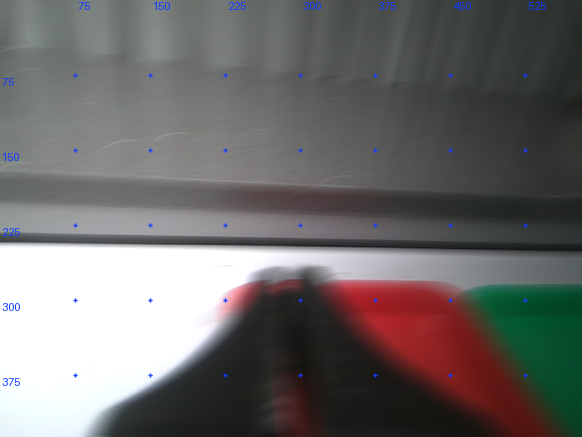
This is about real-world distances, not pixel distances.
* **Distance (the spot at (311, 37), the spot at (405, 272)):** 26 inches
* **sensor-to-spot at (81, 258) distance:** 21 inches
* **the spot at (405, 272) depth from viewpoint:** 23 inches
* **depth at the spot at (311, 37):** 41 inches
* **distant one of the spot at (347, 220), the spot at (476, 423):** the spot at (347, 220)
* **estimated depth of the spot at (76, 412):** 14 inches
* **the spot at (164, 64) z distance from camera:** 41 inches
